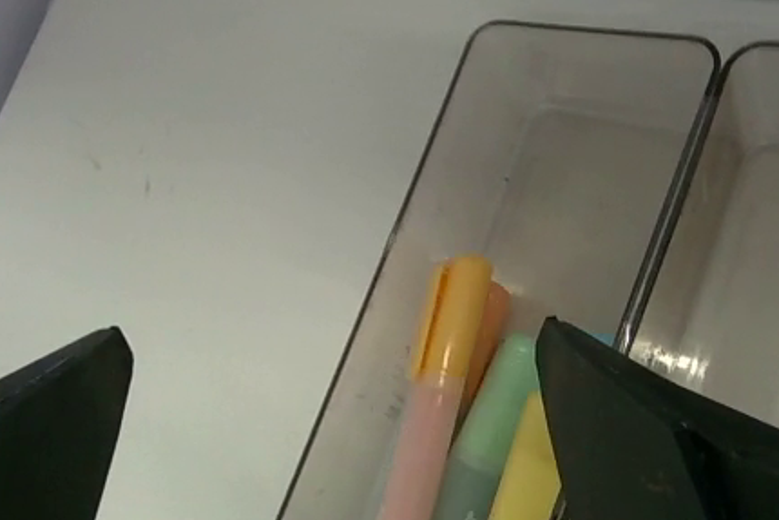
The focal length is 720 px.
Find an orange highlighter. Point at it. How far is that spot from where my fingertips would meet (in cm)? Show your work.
Where the fingertips would meet: at (331, 340), depth: about 14.9 cm
Orange highlighter: at (439, 365), depth: about 23.9 cm
Ahead = object depth - fingertip depth = 23.9 - 14.9 = 9.0 cm
Right of the fingertips: about 3.3 cm
Down from the fingertips: about 2.0 cm
Distance = sqrt(ahead^2 + right^2 + down^2) = sqrt(9.0^2 + 3.3^2 + 2.0^2) = 9.8 cm
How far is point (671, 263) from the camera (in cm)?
21.6
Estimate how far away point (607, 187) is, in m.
0.254
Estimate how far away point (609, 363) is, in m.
0.117
